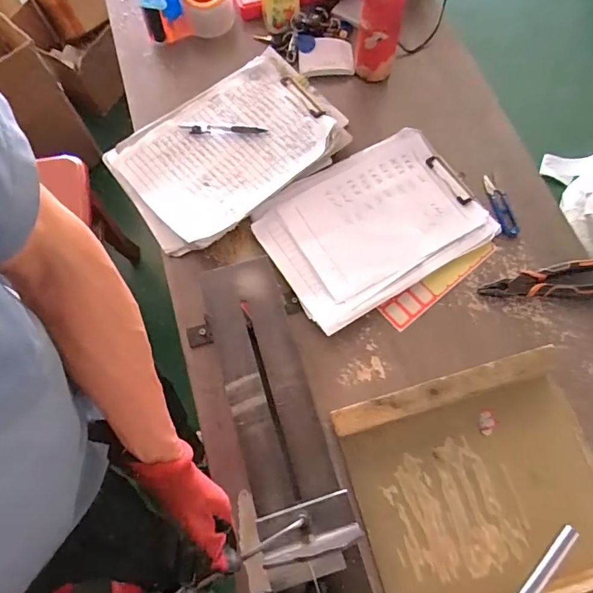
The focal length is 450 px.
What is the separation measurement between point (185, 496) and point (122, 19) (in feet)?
2.82

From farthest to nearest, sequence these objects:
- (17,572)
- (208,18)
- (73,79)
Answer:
1. (73,79)
2. (208,18)
3. (17,572)

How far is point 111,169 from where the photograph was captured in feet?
2.28

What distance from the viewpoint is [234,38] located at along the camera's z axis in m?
0.80

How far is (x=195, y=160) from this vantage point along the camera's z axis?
686mm

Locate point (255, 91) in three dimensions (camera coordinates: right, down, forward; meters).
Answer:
(-0.066, -0.325, 0.712)

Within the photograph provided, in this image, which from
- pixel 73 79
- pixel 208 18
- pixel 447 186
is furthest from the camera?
pixel 73 79

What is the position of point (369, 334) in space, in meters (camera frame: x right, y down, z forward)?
(0.100, 0.052, 0.611)

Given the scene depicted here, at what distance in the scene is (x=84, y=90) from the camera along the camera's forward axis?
1.43 metres

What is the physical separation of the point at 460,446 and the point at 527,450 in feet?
0.26

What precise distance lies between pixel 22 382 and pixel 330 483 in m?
0.35

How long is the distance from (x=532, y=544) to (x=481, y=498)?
6.9cm

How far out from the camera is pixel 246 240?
66.4 cm

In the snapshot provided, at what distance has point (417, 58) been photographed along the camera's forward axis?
2.519ft

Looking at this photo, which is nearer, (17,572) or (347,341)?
(17,572)

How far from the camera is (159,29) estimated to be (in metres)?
0.78

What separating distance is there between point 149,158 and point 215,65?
243 mm

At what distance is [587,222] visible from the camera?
121.8cm

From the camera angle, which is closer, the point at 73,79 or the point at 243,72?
the point at 243,72

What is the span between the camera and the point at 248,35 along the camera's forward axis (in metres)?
0.79

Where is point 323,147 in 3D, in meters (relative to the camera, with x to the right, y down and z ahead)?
(0.040, -0.222, 0.666)

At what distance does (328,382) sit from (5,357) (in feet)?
1.36
